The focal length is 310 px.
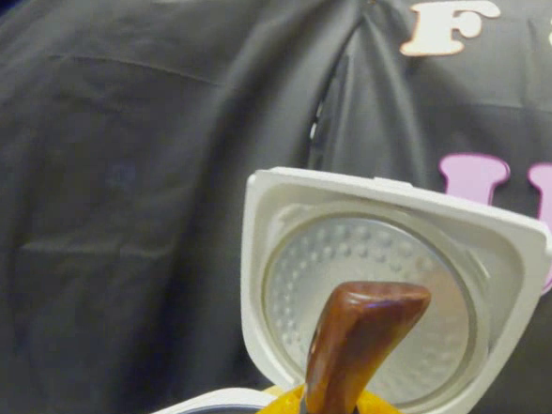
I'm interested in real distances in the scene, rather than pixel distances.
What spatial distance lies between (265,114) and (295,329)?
2.037 feet

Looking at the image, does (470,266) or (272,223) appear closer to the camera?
(470,266)

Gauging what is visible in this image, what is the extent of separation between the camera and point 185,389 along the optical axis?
2.165ft

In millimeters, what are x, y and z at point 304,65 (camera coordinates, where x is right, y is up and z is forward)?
(55, 434, 723)

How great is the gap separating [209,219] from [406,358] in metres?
0.585

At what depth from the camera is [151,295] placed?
654mm

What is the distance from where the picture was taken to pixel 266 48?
0.708 meters

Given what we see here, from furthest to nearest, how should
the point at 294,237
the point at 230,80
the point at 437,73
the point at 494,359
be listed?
1. the point at 230,80
2. the point at 437,73
3. the point at 294,237
4. the point at 494,359

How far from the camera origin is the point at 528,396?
28.2 cm

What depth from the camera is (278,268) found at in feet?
0.756

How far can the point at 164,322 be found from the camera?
66.9cm

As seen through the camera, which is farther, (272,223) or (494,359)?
(272,223)

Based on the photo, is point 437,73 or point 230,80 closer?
point 437,73

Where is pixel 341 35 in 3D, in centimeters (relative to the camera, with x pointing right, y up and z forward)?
(15.2, 58.1, 73.2)

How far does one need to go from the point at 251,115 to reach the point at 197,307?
543mm

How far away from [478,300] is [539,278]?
0.042 meters

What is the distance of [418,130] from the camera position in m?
0.598

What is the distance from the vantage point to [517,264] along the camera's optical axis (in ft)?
0.398

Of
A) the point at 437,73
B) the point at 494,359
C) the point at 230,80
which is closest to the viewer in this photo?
the point at 494,359

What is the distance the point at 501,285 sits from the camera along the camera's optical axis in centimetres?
12.9

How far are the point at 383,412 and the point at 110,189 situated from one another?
2.256 ft

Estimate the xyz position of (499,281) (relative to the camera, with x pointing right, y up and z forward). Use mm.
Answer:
(125, -43, 131)

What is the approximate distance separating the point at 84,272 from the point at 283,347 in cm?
58.0
